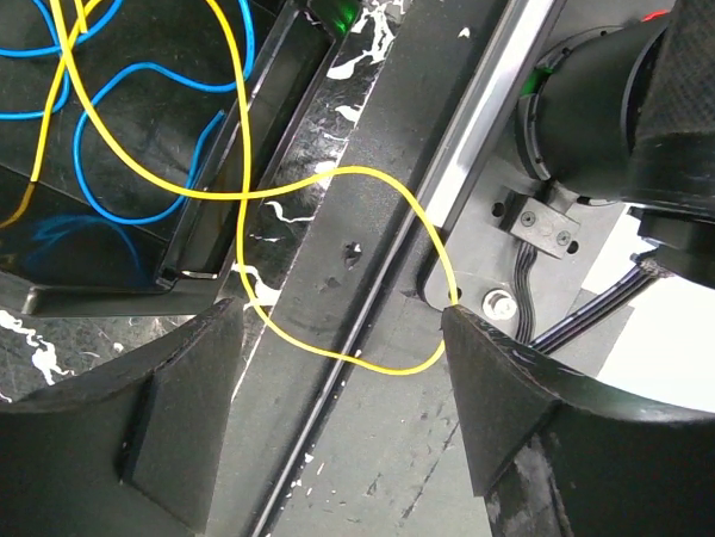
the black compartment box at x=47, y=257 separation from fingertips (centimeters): 8.9
